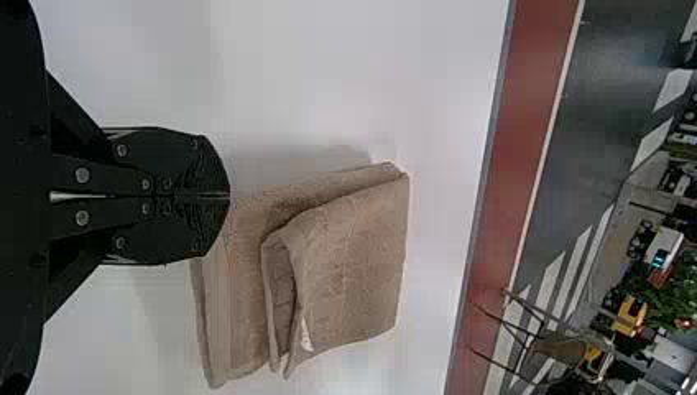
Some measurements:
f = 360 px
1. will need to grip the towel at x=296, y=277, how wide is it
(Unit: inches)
7.8 in
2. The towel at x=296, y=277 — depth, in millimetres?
279 mm
